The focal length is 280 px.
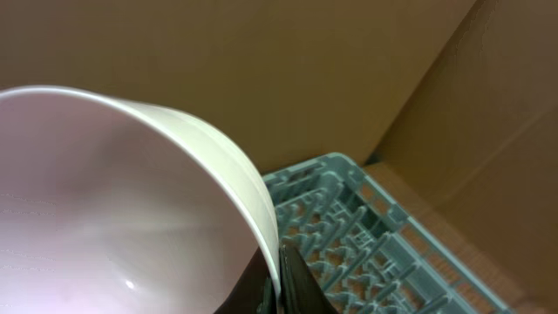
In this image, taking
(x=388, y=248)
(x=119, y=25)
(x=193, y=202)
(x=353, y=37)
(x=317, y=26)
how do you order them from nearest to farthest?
(x=193, y=202), (x=119, y=25), (x=317, y=26), (x=353, y=37), (x=388, y=248)

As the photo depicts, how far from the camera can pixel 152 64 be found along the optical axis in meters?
0.238

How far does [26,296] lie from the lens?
0.100m

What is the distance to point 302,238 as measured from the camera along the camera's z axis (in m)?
0.435

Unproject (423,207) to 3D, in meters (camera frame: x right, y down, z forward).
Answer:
(0.326, 0.114, 0.625)

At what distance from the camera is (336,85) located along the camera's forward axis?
41.2cm

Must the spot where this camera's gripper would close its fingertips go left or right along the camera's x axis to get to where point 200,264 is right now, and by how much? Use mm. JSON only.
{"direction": "left", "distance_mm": 31}

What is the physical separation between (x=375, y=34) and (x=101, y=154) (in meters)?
0.383

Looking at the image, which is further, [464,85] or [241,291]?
[464,85]

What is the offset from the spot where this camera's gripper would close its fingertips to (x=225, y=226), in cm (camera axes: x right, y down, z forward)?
(-2.0, -0.7, 1.7)

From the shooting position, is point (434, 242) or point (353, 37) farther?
point (434, 242)

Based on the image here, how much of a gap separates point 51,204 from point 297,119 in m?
0.343

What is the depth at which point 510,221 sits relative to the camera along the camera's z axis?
0.530 meters

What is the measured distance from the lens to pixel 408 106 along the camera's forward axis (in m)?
0.627

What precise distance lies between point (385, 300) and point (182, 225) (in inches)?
15.62

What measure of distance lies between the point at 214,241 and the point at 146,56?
18.4 cm

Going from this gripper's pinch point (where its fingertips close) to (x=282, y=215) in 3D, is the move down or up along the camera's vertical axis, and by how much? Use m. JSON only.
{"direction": "down", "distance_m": 0.061}

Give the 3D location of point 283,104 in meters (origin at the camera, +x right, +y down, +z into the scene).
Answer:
(0.010, -0.068, 0.375)

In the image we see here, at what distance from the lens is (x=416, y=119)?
0.621 m

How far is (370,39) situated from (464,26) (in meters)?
0.260

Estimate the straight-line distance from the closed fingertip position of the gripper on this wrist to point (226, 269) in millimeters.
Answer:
30

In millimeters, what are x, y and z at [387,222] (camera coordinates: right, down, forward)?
(183, 110, 464)

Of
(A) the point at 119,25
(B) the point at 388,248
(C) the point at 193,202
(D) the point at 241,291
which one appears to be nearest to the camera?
(D) the point at 241,291

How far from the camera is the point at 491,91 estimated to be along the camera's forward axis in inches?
19.92

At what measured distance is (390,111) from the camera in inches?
22.76

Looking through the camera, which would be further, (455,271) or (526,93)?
(526,93)

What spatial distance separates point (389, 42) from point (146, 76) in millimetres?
343
